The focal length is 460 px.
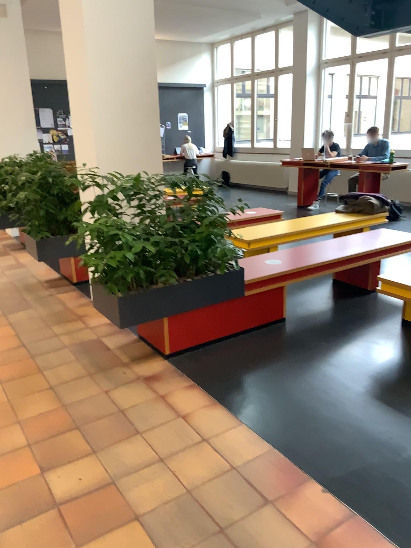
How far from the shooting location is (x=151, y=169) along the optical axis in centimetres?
388

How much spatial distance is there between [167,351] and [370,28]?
2694mm

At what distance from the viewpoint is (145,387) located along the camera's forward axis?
2793mm

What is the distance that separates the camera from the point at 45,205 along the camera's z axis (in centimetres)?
450

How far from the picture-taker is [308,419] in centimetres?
244

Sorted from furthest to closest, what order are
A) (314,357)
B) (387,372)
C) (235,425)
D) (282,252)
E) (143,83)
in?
(282,252), (143,83), (314,357), (387,372), (235,425)

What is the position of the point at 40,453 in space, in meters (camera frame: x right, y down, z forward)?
(-0.80, 0.91, 2.23)

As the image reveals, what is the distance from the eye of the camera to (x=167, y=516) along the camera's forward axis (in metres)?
1.85

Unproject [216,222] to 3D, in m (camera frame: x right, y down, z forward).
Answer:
(0.08, -0.31, 3.11)

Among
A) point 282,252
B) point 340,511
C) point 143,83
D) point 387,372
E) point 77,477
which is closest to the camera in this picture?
point 340,511

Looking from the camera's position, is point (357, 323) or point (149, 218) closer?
point (149, 218)

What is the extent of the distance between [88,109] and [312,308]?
2.47 m

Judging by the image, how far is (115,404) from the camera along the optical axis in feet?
8.61

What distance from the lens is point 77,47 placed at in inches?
137

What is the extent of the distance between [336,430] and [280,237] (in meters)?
2.48

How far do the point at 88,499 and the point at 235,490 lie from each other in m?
0.63

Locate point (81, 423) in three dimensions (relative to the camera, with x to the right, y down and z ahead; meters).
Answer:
(-0.66, 0.84, 2.45)

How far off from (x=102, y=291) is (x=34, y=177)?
2.09 metres

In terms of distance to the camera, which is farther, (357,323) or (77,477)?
(357,323)

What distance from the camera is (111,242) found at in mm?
2910

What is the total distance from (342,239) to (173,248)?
7.18ft

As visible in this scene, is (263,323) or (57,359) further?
(263,323)

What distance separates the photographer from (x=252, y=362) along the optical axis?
10.1 feet
